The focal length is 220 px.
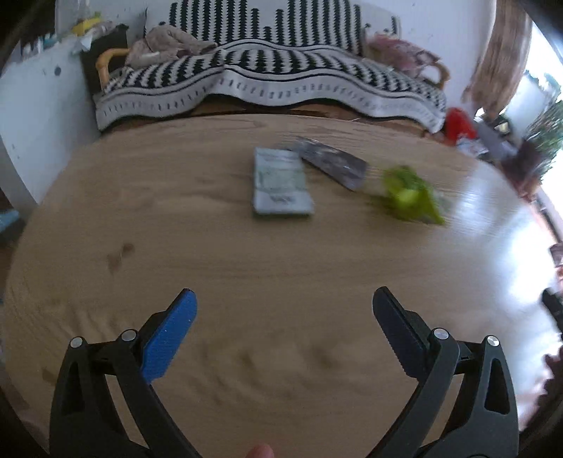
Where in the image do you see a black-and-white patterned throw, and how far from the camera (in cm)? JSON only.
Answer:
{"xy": [267, 73], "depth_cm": 63.6}

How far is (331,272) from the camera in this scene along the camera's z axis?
0.184 metres

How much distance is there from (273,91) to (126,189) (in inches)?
25.81

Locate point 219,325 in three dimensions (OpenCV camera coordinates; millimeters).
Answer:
(-49, 74, 150)

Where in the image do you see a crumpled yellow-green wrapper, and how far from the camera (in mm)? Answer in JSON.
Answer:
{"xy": [412, 195], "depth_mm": 190}

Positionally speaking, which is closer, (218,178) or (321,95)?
(218,178)

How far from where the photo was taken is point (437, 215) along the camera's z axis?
18.6cm

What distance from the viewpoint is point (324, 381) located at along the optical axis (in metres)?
0.129

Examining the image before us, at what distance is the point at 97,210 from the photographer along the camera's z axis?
0.673 feet

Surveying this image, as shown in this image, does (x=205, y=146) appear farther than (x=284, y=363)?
Yes

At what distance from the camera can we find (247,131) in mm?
315

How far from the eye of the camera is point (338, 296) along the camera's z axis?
0.171 m

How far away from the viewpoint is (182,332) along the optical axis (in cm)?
8.9

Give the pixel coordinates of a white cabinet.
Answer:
(31, 116)

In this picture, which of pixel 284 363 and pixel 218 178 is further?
pixel 218 178

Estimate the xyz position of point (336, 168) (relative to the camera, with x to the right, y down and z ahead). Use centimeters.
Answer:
(6.5, -7.2, 24.7)

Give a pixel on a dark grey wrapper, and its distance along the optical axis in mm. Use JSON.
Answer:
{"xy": [333, 163], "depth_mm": 247}

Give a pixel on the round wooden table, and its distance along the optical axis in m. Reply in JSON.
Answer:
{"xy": [211, 229], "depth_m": 0.202}

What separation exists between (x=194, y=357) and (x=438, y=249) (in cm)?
26.9

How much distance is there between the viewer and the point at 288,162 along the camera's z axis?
0.829 ft

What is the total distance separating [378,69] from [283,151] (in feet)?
2.803

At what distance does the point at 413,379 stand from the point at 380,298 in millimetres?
112

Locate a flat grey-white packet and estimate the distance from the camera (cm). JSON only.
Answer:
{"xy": [282, 181], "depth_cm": 23.0}
